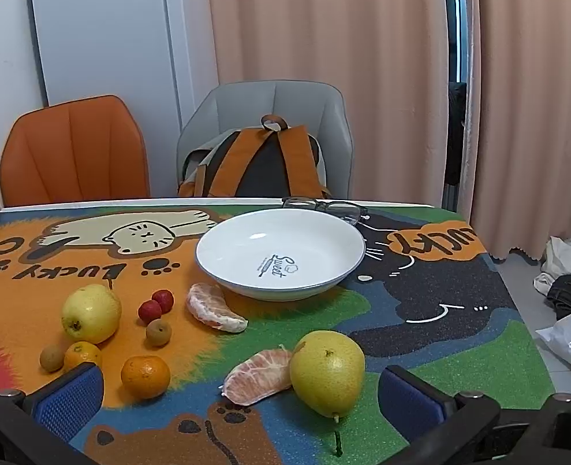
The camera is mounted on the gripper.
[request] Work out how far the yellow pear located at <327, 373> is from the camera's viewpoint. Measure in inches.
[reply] I'd estimate 12.4 inches.
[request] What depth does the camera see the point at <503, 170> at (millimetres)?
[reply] 1733 millimetres or so.
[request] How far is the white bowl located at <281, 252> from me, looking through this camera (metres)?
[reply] I'd say 0.574 metres.
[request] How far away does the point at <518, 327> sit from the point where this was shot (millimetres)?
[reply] That's 425 millimetres.
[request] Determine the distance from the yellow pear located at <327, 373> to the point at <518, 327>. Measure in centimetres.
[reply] Straight line: 25.6 centimetres.
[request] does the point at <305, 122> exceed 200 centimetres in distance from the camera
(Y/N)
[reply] N
